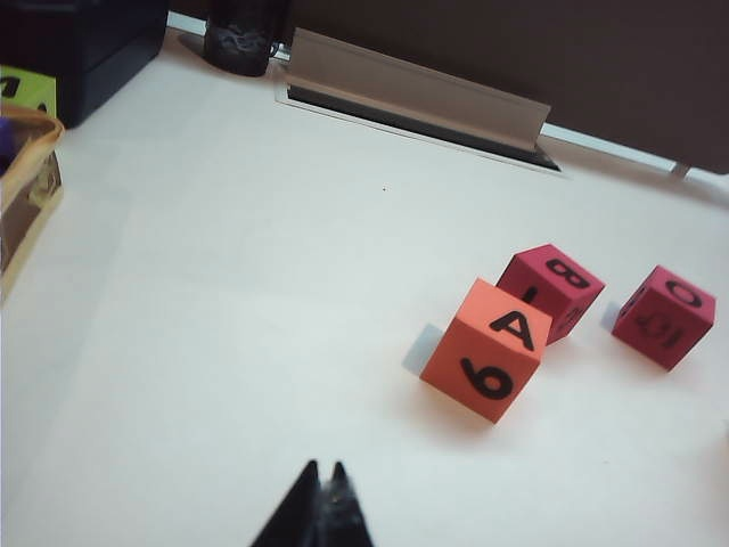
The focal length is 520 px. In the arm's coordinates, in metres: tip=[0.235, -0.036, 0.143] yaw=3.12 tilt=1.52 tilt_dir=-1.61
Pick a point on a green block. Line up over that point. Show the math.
Green block: at (24, 88)
Spot straight below the gripper: below the picture
Offset right in the picture: about -0.205 m
Offset up in the picture: about 0.271 m
Picture right, in the arm's axes = (cos(yaw), sin(yaw)) = (cos(3.12), sin(3.12)) = (-1.000, 0.022)
Picture up, in the arm's axes = (-sin(yaw), cos(yaw)) = (-0.022, -1.000)
Move = offset right * picture right + offset up * picture up = -0.205 * (-1.000, 0.022) + 0.271 * (-0.022, -1.000) = (0.199, -0.276) m
Goal = tip + move = (0.235, -0.036) + (0.199, -0.276) = (0.434, -0.312) m
Distance to move = sqrt(0.199^2 + (-0.276)^2) = 0.340 m
Lined up before moving (within 0.02 m)? 0.340 >= 0.02, so no
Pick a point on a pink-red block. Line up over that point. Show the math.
Pink-red block: at (540, 276)
Spot straight below the gripper: below the picture
Offset right in the picture: about 0.143 m
Offset up in the picture: about 0.235 m
Picture right, in the arm's axes = (cos(yaw), sin(yaw)) = (cos(3.12), sin(3.12)) = (-1.000, 0.022)
Picture up, in the arm's axes = (-sin(yaw), cos(yaw)) = (-0.022, -1.000)
Move = offset right * picture right + offset up * picture up = 0.143 * (-1.000, 0.022) + 0.235 * (-0.022, -1.000) = (-0.148, -0.232) m
Goal = tip + move = (0.235, -0.036) + (-0.148, -0.232) = (0.087, -0.268) m
Distance to move = sqrt((-0.148)^2 + (-0.232)^2) = 0.275 m
Lined up before moving (within 0.02 m)? 0.275 >= 0.02, so no
